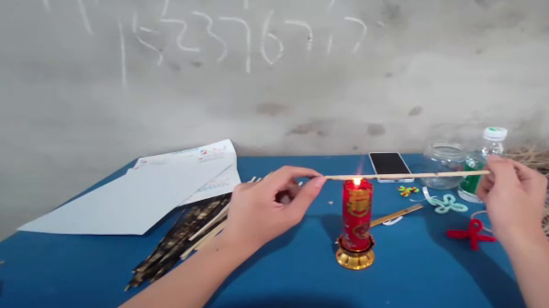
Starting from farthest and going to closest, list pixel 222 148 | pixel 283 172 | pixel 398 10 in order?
pixel 222 148, pixel 398 10, pixel 283 172

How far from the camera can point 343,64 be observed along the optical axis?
0.636 meters

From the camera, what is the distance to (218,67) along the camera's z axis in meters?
0.699

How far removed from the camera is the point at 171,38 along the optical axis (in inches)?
26.78

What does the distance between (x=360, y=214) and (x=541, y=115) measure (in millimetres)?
686

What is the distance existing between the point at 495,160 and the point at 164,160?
735 mm

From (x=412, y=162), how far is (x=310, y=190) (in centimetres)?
43.7

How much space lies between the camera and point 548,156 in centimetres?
52.0

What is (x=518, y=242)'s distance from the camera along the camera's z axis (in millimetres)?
245

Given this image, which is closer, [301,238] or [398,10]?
[301,238]

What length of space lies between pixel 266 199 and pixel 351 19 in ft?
1.769

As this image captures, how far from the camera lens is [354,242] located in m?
0.354

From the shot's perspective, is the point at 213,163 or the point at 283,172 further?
the point at 213,163

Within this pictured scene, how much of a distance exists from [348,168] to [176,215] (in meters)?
0.361

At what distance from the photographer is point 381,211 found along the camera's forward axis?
1.623ft

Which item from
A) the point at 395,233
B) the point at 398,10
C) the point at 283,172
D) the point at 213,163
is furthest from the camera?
the point at 213,163

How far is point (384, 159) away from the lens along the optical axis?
2.235 feet

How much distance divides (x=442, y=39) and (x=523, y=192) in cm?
50.5

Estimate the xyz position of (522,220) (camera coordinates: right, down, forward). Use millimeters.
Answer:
(249, 91, 243)

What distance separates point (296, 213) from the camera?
0.312 metres

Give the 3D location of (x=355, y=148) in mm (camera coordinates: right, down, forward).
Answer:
(225, -20, 771)

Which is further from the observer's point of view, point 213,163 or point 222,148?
point 222,148

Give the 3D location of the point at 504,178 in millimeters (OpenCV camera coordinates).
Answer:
(241, 35, 257)
